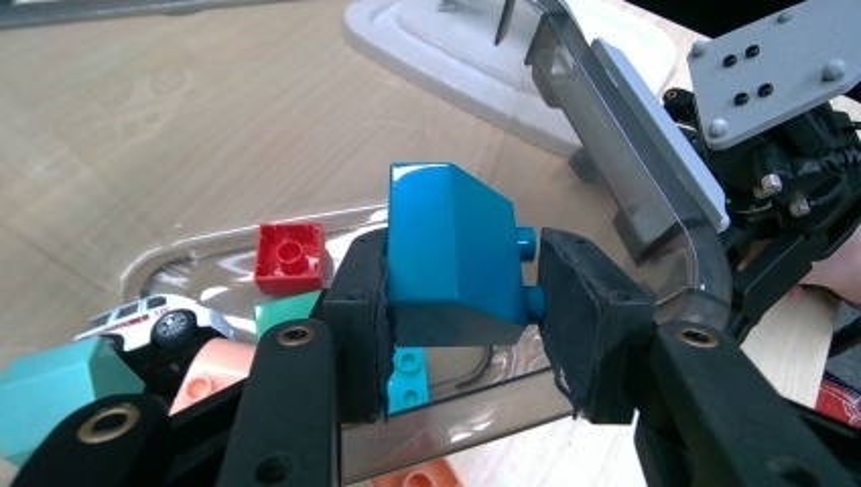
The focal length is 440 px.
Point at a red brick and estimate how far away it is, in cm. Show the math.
Position in the image: (289, 256)
Opposite edges: (256, 259), (325, 259)
Span in the image = 325 - 256 = 69 px
Real span: about 3.4 cm
Depth = focal length * real span / span in the image = 440 * 3.4 / 69 = 21.7 cm
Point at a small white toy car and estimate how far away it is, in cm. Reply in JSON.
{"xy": [153, 315], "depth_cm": 18.6}
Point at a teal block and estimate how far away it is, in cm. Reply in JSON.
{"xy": [61, 390], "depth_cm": 15.1}
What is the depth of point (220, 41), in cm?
17.2
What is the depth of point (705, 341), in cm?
6.5
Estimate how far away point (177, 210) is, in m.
0.25
